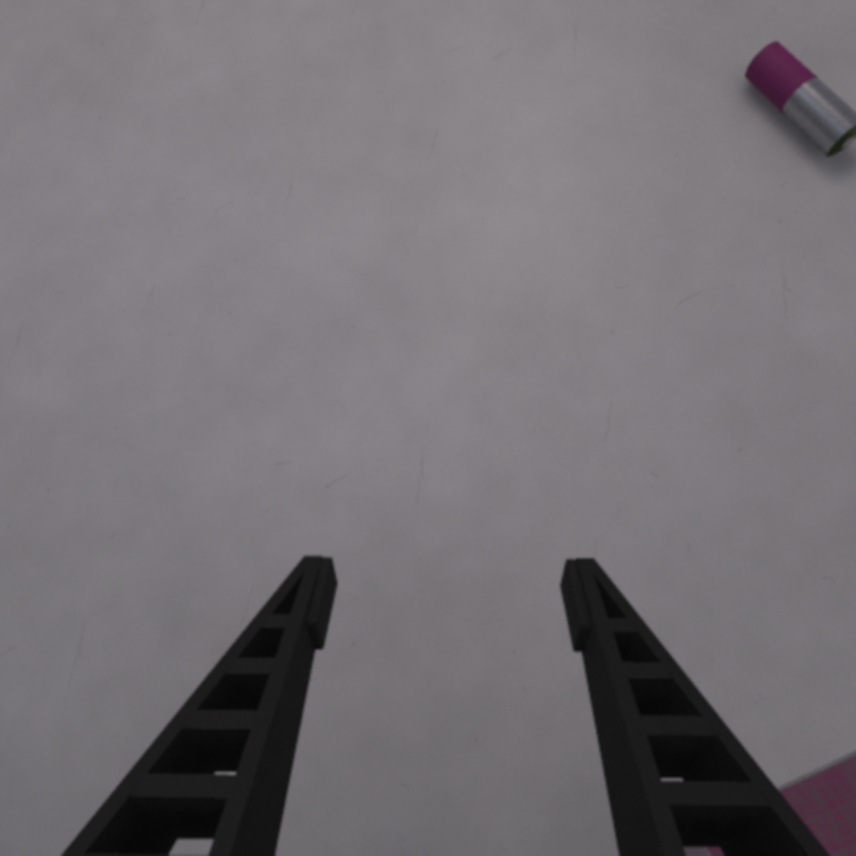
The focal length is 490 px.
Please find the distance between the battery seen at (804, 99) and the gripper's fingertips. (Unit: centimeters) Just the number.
22.5
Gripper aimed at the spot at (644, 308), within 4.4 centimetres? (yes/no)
no
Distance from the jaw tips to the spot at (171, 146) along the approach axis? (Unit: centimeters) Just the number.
23.0
